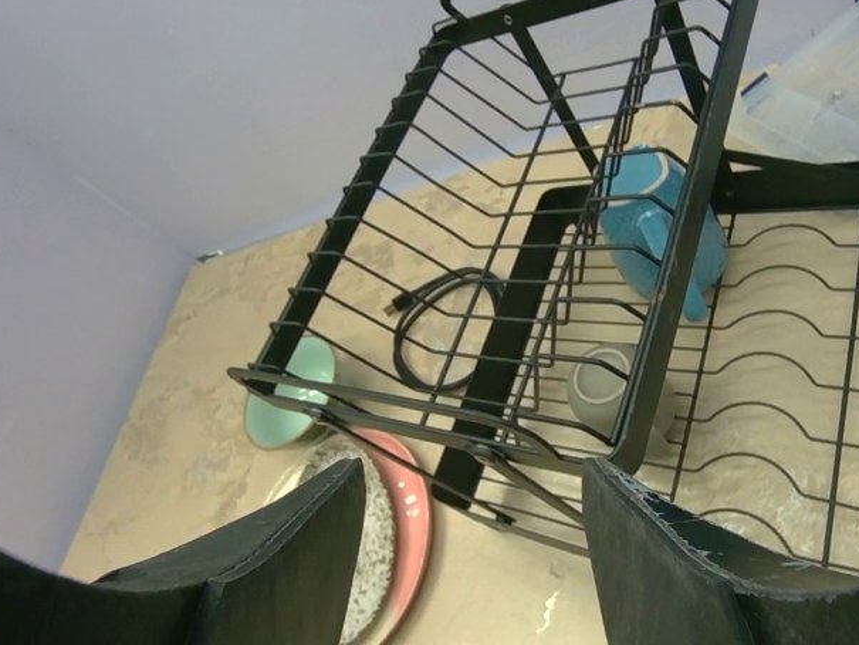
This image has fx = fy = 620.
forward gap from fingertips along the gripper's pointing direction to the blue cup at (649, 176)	27.1 cm
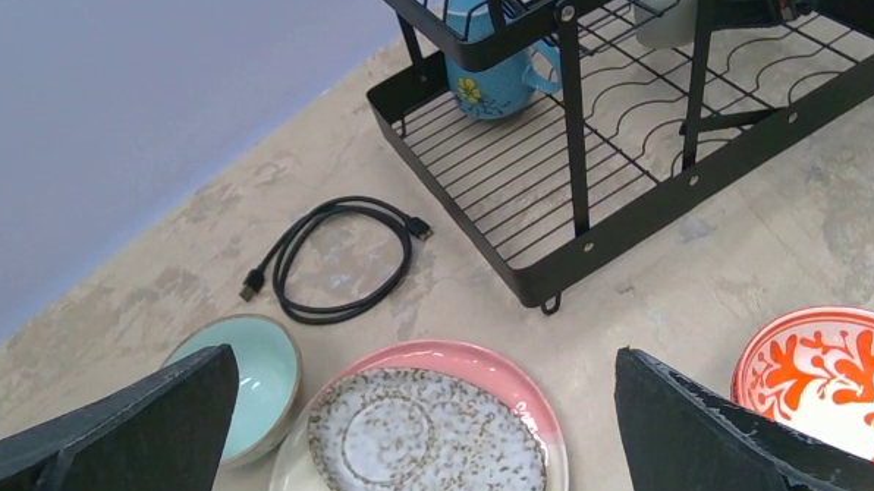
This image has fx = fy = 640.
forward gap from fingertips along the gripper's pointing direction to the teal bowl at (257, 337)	19.4 cm
